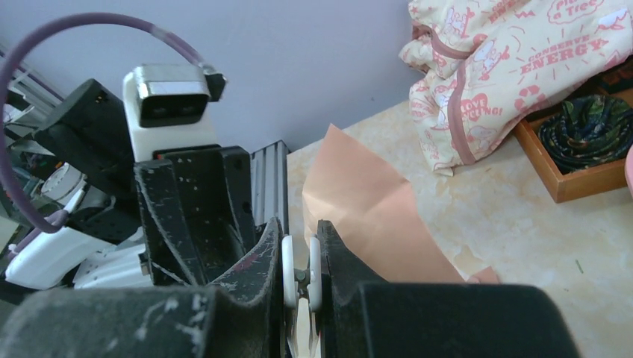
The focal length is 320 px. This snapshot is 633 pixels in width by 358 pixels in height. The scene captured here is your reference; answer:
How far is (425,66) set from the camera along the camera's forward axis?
555mm

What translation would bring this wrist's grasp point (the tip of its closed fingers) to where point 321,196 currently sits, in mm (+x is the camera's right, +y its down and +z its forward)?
(6, -13, 9)

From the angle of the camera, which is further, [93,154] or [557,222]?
[557,222]

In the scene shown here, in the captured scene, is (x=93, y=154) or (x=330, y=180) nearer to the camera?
(x=330, y=180)

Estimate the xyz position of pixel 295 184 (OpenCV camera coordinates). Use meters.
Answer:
(-0.040, 0.006, 0.606)

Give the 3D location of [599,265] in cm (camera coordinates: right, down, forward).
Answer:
(28.2, 8.5, 31.9)

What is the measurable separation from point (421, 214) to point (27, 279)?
0.520m

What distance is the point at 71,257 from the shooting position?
0.399 metres

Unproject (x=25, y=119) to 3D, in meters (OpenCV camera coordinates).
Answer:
(-0.527, -0.111, 0.577)

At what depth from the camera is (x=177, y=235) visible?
0.669 feet

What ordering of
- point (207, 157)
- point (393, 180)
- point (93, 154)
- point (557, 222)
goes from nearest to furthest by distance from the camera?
point (393, 180)
point (207, 157)
point (93, 154)
point (557, 222)

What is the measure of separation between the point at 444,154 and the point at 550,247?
0.160 m

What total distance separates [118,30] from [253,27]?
215mm

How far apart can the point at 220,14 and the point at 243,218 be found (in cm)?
41.6

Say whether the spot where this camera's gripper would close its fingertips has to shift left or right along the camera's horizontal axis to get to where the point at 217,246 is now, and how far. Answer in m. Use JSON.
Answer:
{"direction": "left", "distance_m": 0.066}

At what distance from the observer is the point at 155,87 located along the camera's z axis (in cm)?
19.2

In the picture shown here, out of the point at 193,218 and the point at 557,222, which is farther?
the point at 557,222

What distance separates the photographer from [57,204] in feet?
1.433

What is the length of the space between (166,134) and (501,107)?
344mm

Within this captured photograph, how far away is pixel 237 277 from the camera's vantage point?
0.083 m

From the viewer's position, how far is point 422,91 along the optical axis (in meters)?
0.496

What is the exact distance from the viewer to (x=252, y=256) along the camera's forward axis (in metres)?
0.099

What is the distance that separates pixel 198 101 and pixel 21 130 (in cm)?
60.0

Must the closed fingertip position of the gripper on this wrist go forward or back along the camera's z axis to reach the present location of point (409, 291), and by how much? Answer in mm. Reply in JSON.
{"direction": "back", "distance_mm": 115}

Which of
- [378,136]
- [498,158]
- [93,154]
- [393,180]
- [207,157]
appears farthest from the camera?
[378,136]

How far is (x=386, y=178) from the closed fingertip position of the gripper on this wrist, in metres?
0.044

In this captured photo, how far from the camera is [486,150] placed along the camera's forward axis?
418 millimetres
